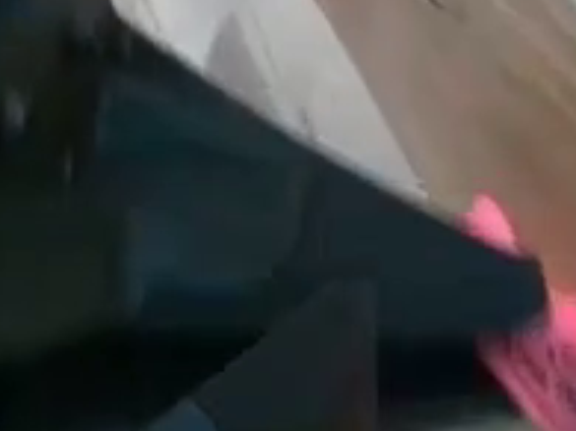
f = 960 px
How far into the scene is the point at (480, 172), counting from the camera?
5.8 in.
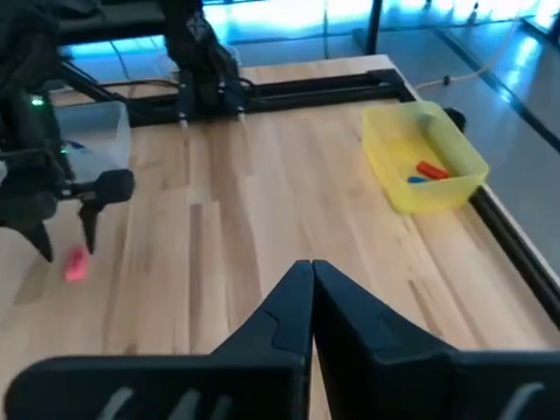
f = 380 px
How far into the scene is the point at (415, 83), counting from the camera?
99.2 in.
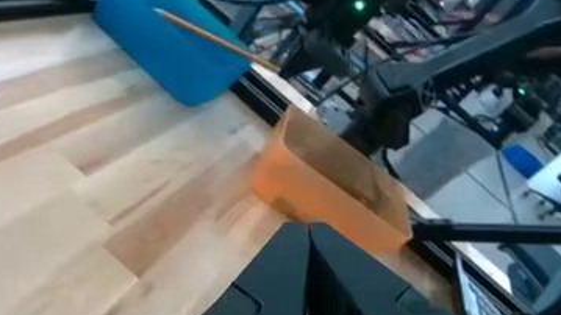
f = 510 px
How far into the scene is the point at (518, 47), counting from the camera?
22.6 in.
